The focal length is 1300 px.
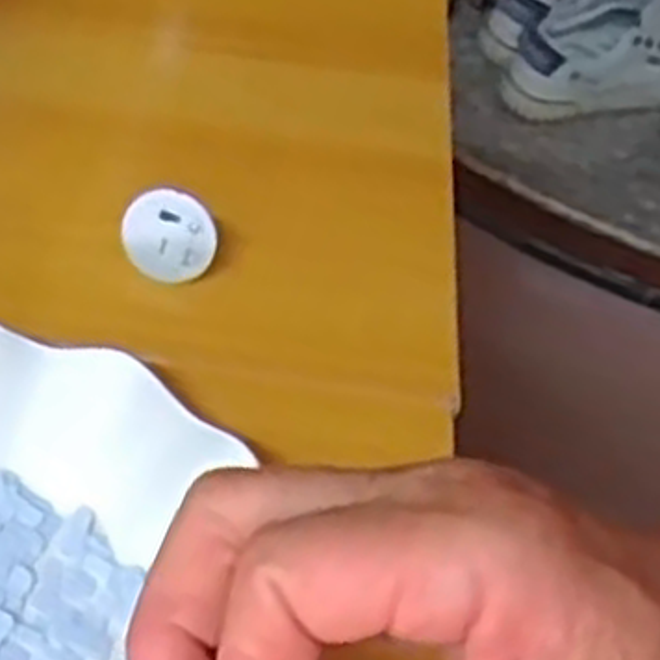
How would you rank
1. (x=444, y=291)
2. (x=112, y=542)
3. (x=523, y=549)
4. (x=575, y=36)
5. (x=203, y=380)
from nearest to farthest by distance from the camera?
1. (x=523, y=549)
2. (x=112, y=542)
3. (x=203, y=380)
4. (x=444, y=291)
5. (x=575, y=36)

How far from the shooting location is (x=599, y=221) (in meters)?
1.187

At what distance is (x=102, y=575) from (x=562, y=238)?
89.2 centimetres

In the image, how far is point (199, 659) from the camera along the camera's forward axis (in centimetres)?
26.5

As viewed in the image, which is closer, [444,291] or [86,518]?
[86,518]

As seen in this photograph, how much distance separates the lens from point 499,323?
47.03 inches

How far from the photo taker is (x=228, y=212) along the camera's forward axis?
0.478 m

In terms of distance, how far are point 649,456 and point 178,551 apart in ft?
3.070

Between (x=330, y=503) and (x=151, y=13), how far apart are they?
33.3cm

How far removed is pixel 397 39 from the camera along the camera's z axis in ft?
1.827

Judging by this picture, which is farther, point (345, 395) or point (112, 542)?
point (345, 395)

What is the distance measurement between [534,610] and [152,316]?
22.8cm

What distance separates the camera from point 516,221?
1.218 m

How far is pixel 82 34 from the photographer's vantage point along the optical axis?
1.738ft

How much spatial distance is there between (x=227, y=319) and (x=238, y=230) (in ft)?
0.146

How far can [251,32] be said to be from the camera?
1.803 feet

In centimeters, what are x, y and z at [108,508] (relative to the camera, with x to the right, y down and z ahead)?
(-6.4, 5.2, 37.9)

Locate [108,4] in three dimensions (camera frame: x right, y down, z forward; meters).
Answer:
(-0.094, -0.138, 0.541)

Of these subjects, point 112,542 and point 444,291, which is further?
point 444,291

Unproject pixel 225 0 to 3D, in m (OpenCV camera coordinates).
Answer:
(-0.045, -0.142, 0.555)

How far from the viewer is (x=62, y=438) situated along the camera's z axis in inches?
15.17

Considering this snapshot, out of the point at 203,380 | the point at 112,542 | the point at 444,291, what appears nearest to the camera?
the point at 112,542

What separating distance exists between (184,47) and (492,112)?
0.754 meters
